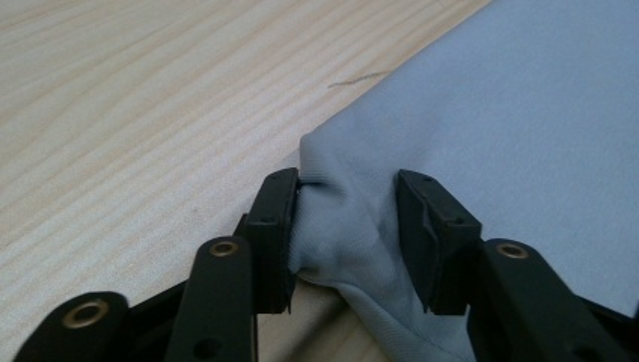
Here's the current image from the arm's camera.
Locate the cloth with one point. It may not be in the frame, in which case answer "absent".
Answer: <354, 219>
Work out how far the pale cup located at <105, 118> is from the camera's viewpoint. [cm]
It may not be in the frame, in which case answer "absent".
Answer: absent
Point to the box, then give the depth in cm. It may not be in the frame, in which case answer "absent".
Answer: absent
